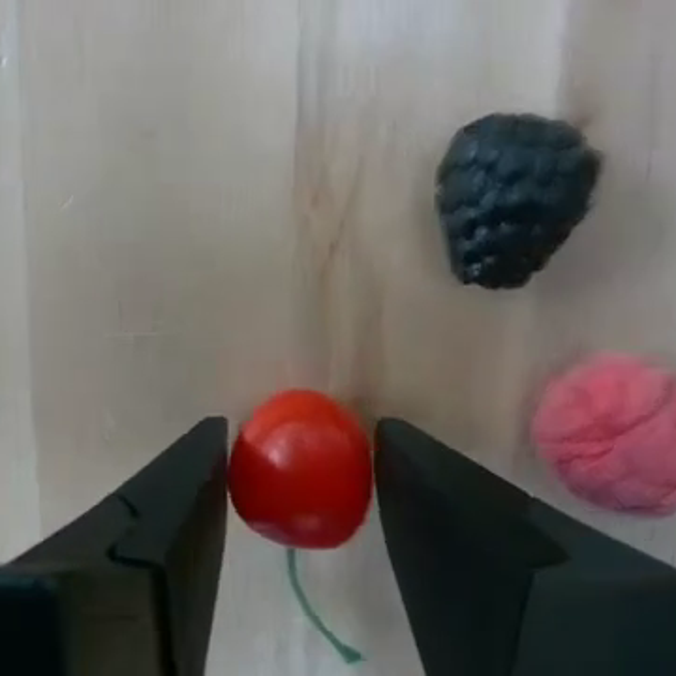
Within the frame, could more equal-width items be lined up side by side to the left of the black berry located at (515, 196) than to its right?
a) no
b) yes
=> b
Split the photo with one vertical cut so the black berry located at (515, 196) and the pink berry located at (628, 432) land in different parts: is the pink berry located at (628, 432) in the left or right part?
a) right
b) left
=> a
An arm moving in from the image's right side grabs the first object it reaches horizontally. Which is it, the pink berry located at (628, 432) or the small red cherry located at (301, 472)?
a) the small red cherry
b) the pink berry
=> b
